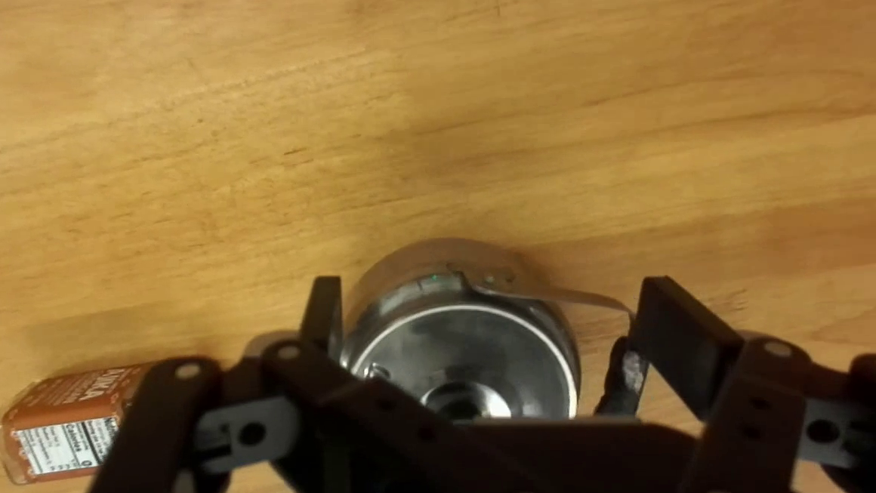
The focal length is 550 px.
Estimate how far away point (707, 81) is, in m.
0.259
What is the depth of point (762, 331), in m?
0.295
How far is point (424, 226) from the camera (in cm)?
28.3
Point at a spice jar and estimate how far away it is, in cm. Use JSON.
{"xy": [60, 414], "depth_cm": 27.3}
